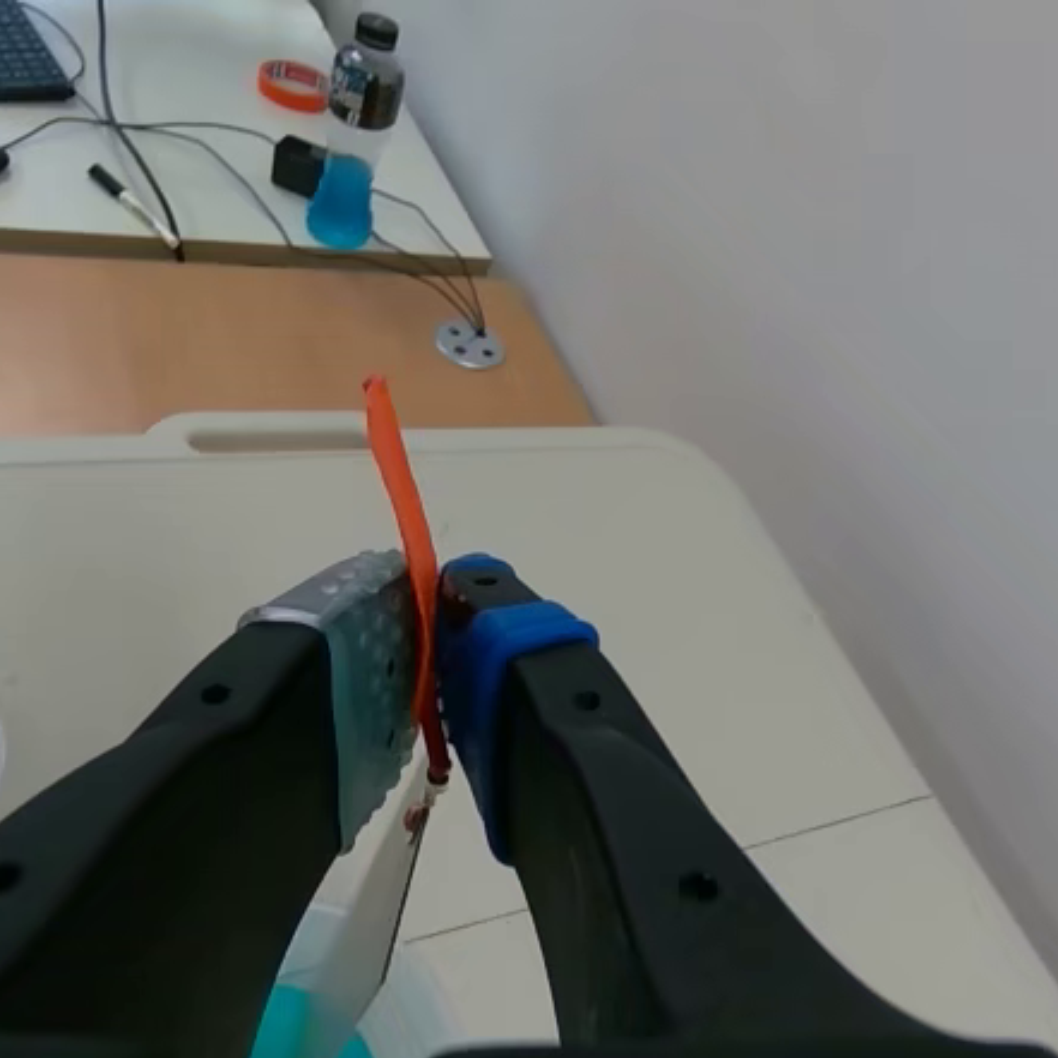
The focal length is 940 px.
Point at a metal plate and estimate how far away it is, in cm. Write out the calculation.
Pixel: (471, 349)
Opposite edges: (437, 344), (500, 344)
Size in pixels = 500 − 437 = 63 px
True size ≈ 6.6 cm
Distance = focal length × true size / size in pixels = 940 × 6.6 / 63 = 98.5 cm
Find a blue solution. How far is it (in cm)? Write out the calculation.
Pixel: (339, 221)
Opposite edges: (340, 154), (340, 248)
Size in pixels = 248 − 154 = 94 px
True size ≈ 9.1 cm
Distance = focal length × true size / size in pixels = 940 × 9.1 / 94 = 91.0 cm
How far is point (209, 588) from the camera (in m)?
0.420
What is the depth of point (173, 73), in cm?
109.4
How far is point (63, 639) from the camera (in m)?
0.384
